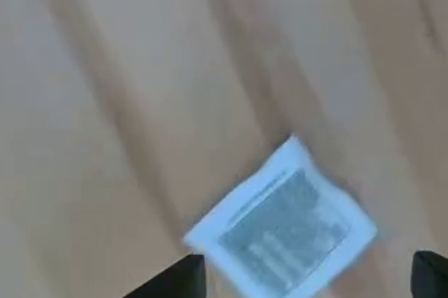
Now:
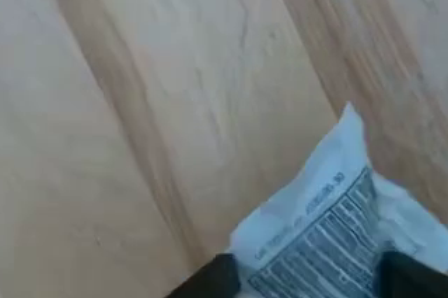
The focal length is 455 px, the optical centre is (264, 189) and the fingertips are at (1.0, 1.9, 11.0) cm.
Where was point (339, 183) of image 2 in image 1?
[283, 176]
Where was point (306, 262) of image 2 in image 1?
[251, 229]
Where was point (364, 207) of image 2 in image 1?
[299, 187]
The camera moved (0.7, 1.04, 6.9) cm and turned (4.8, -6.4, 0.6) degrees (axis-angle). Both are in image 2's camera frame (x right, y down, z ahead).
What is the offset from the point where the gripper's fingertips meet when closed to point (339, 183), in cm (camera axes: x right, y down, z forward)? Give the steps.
In image 1: (283, 176)
Lens distortion: small
Corrected for the turn = (283, 176) rotated by (-4.8, 6.4, -0.6) degrees = (335, 214)
Parallax in y = 214 - 183 = 31 px
Pixels from centre = 214 - 189 = 25 px
Depth = (focal length · move down - pixels from centre · move ahead) / parallax = (455 · 1.04 - 25 · 6.9) / 31 = (473.2 - 172.5) / 31 = 300.7 / 31 = 9.7 cm
Right of the camera = (x - centre x) · depth / focal length = (339 - 264) · 9.7 / 455 = 1.6 cm
Down from the camera = (y - centre y) · depth / focal length = (183 - 189) · 9.7 / 455 = -0.1 cm
Offset = (right, down, depth) - fingertips = (1.6, -0.1, 9.7) - (1.0, 1.9, 11.0) = (0.6, -2.0, -1.3) cm
Between the fingers? no
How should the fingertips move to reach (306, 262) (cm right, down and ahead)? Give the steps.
In image 1: (251, 229)
Lens distortion: small
Corrected for the turn = (251, 229) rotated by (-4.8, 6.4, -0.6) degrees = (303, 268)
Parallax in y = 268 - 262 = 6 px, too small to triangulate
Depth by eye ≈ 9.4 cm
Right of the camera = (x - centre x) · depth / focal length = (306 - 264) · 9.4 / 455 = 0.9 cm
Down from the camera = (y - centre y) · depth / focal length = (262 - 189) · 9.4 / 455 = 1.5 cm
Offset = (right, down, depth) - fingertips = (0.9, 1.5, 9.4) - (1.0, 1.9, 11.0) = (-0.1, -0.4, -1.6) cm
Between the fingers? yes
